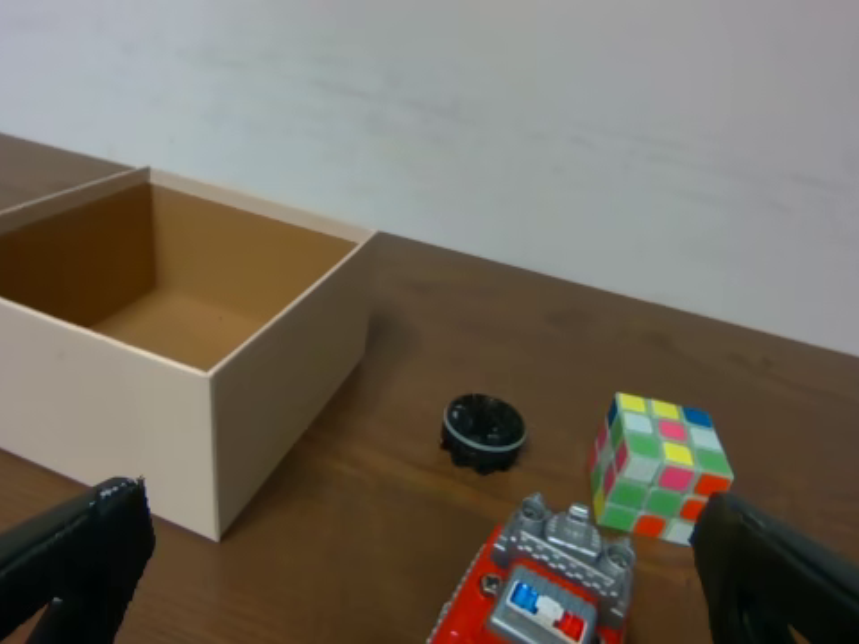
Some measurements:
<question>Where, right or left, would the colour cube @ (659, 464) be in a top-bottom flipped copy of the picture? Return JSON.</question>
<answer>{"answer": "right"}</answer>
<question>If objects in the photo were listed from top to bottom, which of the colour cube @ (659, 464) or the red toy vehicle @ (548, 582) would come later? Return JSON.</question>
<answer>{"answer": "the red toy vehicle"}</answer>
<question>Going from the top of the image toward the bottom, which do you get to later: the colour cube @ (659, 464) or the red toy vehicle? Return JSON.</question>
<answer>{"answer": "the red toy vehicle"}</answer>
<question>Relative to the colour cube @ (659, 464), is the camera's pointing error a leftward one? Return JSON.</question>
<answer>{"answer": "yes"}</answer>
